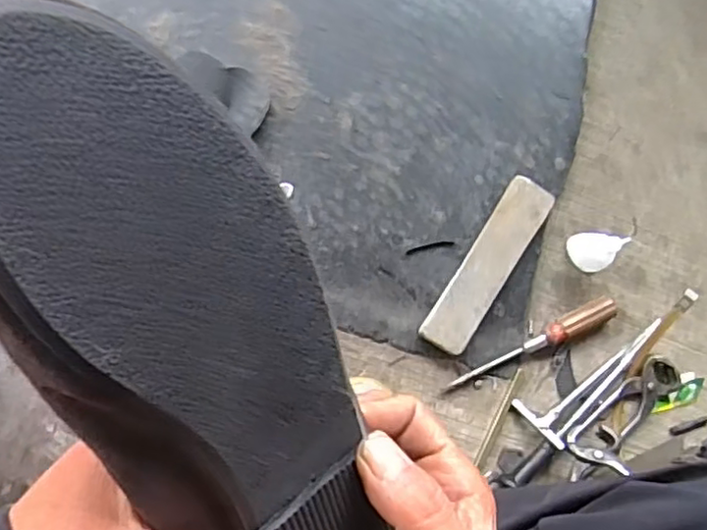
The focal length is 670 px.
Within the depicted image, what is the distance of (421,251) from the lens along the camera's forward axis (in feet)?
2.16

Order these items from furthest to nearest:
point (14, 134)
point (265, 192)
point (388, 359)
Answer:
1. point (388, 359)
2. point (265, 192)
3. point (14, 134)

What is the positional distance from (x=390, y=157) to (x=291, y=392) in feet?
1.54

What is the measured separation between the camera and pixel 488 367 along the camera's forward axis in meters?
0.66

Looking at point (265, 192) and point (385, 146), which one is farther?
point (385, 146)

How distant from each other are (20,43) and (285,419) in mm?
129

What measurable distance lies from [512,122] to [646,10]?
18.7 cm

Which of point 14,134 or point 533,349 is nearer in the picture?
point 14,134

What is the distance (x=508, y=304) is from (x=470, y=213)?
0.323ft

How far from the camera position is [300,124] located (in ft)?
2.13

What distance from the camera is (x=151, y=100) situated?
177mm

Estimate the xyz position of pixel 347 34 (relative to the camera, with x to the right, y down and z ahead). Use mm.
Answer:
(-5, -217, 662)

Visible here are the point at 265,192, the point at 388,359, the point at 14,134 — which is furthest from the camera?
the point at 388,359

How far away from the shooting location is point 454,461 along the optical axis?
0.27 m

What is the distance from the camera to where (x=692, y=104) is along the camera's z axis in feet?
2.29

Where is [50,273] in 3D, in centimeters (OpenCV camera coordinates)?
(-7.2, 0.3, 16.3)

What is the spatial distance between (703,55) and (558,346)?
0.34 metres

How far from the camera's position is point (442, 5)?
67.3cm

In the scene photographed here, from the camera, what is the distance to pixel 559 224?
26.85 inches

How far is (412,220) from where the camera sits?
25.90 inches

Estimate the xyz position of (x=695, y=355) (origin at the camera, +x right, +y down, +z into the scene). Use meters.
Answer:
(0.362, 0.097, 0.683)

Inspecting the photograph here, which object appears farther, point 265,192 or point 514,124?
point 514,124

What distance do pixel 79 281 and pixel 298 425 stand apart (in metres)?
0.09
